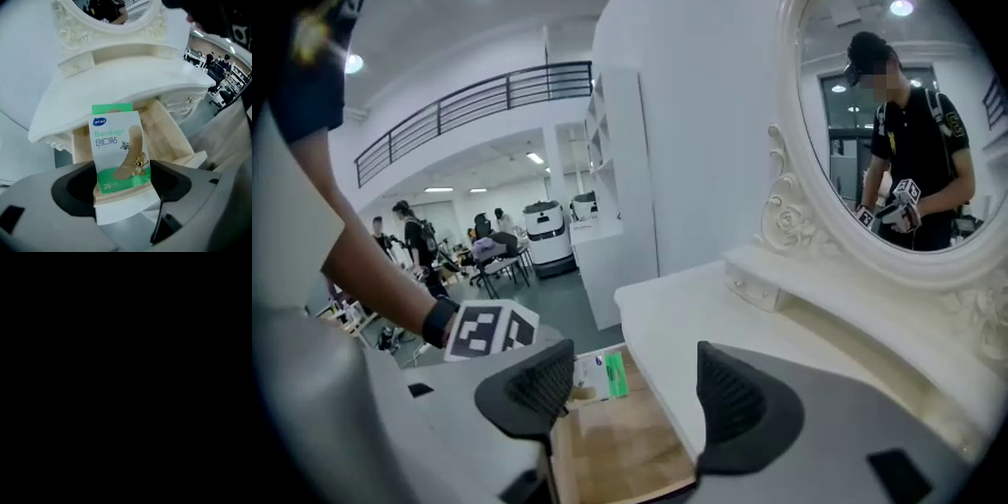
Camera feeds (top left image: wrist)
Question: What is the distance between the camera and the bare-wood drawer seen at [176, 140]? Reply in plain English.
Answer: Approximately 21.4 cm.

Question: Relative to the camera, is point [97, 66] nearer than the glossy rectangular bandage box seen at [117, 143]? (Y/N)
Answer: N

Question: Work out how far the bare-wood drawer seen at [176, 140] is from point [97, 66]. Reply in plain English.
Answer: approx 47.2 cm

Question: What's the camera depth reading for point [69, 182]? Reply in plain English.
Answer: 3.7 cm from the camera.

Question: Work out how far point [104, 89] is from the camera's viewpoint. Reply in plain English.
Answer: 20.0 cm or so.

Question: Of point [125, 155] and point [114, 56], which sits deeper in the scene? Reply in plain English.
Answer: Point [114, 56], it's more distant.

